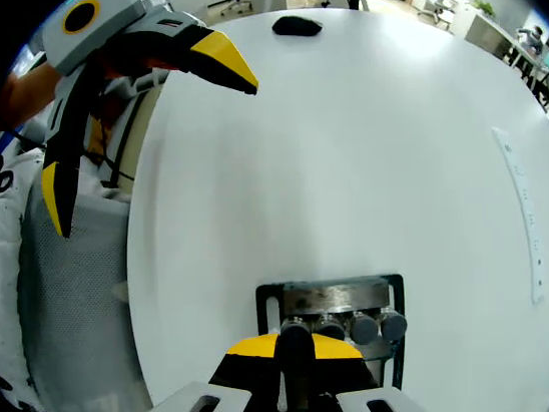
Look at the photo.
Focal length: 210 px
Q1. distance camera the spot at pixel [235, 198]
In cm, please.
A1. 21.8 cm.

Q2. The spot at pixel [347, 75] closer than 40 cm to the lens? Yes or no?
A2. Yes.

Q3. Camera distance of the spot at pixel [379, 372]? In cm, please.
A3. 13.1 cm.

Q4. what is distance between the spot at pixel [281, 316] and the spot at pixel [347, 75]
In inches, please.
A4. 12.7 in.

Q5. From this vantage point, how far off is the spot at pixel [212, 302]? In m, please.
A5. 0.188 m.

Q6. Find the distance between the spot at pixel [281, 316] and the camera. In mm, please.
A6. 171 mm.

